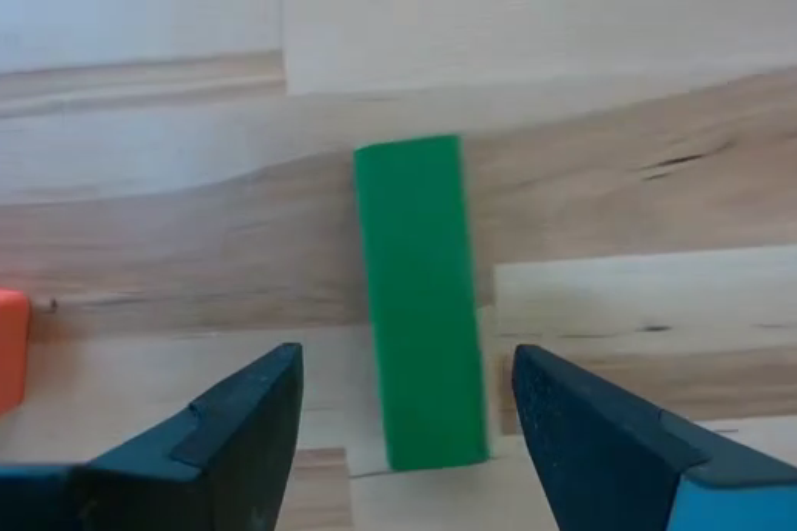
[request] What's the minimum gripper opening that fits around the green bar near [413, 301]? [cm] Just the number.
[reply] 2.3
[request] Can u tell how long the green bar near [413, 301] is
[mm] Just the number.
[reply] 72
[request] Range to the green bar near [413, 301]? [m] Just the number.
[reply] 0.110
